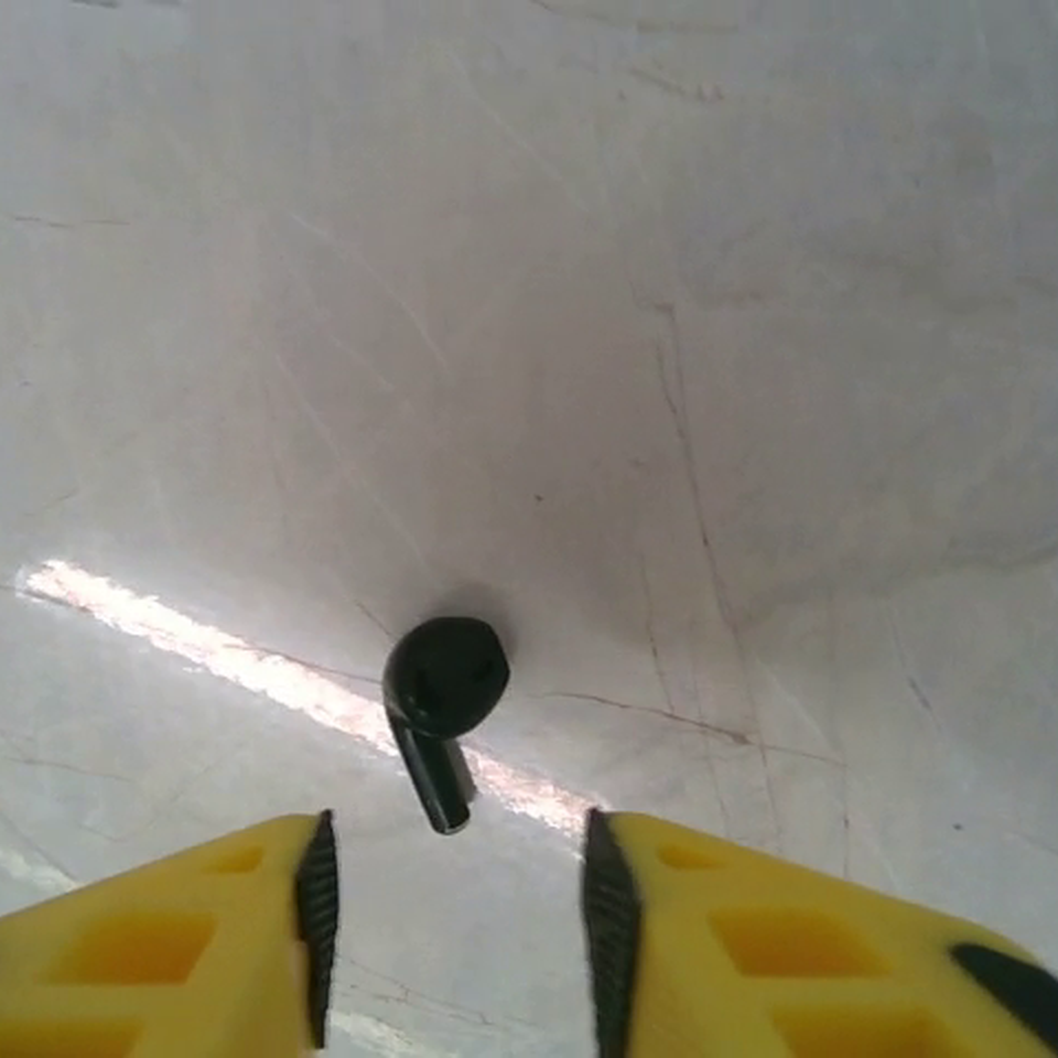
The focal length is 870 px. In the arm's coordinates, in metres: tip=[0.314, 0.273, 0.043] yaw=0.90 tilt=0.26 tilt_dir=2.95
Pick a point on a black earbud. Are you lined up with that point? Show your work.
Black earbud: at (448, 671)
Where the gripper would land: (485, 730)
Error right in the image ≈ -0.004 m
Error up in the image ≈ 0.013 m
Image right, in the arm's axes = (cos(yaw), sin(yaw)) = (cos(0.90), sin(0.90)) = (0.622, 0.783)
Image up, in the arm's axes = (-sin(yaw), cos(yaw)) = (-0.783, 0.622)
Move = error right · image right + error up · image up = -0.004 · (0.622, 0.783) + 0.013 · (-0.783, 0.622) = (-0.013, 0.005) m
Goal = tip + move = (0.314, 0.273) + (-0.013, 0.005) = (0.301, 0.278) m
Length of the move = √((-0.013)² + 0.005²) = 0.014 m
Lined up (within 0.02 m)? 0.014 < 0.02, so yes
